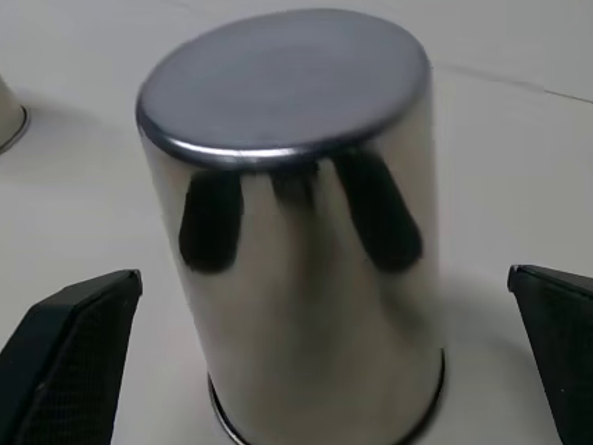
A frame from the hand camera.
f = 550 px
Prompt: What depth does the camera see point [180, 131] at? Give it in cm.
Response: 8.3cm

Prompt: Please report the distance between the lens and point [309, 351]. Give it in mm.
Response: 97mm

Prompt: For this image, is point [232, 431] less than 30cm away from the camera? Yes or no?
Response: yes

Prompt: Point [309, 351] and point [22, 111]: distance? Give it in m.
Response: 0.222m

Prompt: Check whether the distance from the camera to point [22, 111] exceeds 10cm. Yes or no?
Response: yes

